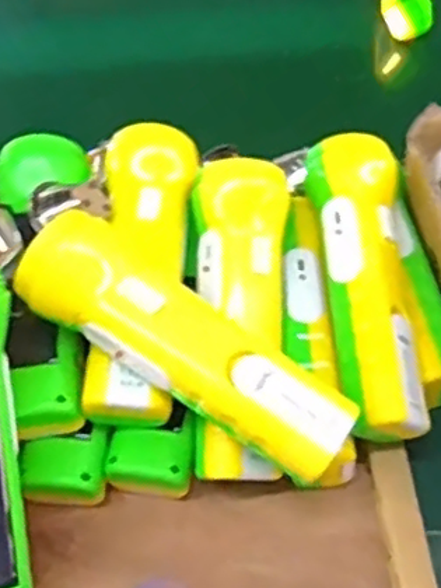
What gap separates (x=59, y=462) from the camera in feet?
1.31

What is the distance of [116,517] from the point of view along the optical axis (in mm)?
415

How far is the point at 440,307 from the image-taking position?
1.422ft

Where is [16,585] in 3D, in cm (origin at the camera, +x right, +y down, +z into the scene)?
(-8.9, 12.8, 35.9)

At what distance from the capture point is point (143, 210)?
425 mm

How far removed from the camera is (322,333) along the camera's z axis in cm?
41.5

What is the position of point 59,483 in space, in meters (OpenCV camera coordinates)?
(-0.077, 0.092, 0.394)

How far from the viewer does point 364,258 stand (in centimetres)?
40.5

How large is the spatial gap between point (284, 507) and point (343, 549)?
3.7cm

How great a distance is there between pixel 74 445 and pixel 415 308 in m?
0.19

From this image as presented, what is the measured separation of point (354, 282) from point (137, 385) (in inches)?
4.65

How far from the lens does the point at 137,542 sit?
404 mm

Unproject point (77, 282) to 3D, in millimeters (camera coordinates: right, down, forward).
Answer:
(-63, -5, 366)

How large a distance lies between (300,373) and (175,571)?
0.12m

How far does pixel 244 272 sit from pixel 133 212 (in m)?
0.07

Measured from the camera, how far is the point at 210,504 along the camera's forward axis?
413 millimetres

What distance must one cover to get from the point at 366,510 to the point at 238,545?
0.220 feet

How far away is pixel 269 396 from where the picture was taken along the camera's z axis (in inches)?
13.91
